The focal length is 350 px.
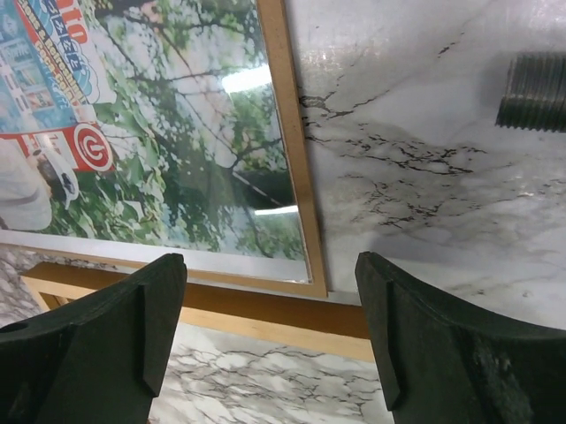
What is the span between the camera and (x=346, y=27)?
11.6 cm

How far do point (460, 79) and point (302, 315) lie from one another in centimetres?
12.6

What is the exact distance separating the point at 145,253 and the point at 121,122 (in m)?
0.086

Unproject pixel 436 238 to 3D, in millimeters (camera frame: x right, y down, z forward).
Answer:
(61, 10, 139)

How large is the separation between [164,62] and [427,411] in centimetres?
15.5

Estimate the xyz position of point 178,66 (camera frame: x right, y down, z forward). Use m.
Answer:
(-0.045, -0.062, 0.146)

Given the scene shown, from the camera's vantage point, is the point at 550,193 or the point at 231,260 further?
the point at 231,260

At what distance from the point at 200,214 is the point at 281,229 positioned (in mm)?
47

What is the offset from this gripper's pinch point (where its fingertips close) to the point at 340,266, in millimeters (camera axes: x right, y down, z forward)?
(32, 5, 17)

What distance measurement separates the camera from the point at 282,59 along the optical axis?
0.127m

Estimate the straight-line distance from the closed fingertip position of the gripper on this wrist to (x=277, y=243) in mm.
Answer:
23

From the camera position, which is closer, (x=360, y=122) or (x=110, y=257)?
(x=360, y=122)

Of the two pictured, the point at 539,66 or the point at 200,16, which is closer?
the point at 539,66

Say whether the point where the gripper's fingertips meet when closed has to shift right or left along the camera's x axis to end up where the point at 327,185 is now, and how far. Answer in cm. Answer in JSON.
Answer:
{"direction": "right", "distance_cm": 2.4}

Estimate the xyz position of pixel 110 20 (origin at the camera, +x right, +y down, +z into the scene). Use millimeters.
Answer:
(-76, -84, 149)

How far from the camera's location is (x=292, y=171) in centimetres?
14.8

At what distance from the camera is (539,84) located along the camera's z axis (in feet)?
0.304

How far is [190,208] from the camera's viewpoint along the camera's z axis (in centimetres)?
18.4

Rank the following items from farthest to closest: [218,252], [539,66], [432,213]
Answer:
[218,252] > [432,213] > [539,66]

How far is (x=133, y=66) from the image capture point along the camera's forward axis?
156 millimetres

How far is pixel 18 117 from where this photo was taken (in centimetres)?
20.8

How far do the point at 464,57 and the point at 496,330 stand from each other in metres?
0.084

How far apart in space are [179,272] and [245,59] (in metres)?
0.087

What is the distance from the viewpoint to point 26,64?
7.22 inches

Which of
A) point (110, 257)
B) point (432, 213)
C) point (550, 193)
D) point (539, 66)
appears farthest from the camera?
point (110, 257)

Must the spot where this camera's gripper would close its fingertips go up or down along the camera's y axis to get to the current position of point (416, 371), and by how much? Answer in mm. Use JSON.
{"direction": "down", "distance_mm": 19}

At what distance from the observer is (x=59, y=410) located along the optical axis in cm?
6.8
